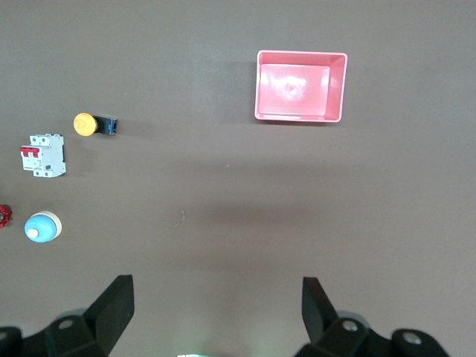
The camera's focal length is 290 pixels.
Prompt: For alignment with the yellow button near (85, 124), how much vertical motion in the tool frame does the gripper need?
Response: 11.5 cm up

Prompt: Given the gripper's current pointing direction, how far ahead of the fingertips is the yellow button near (85, 124)?
Response: 33.7 cm

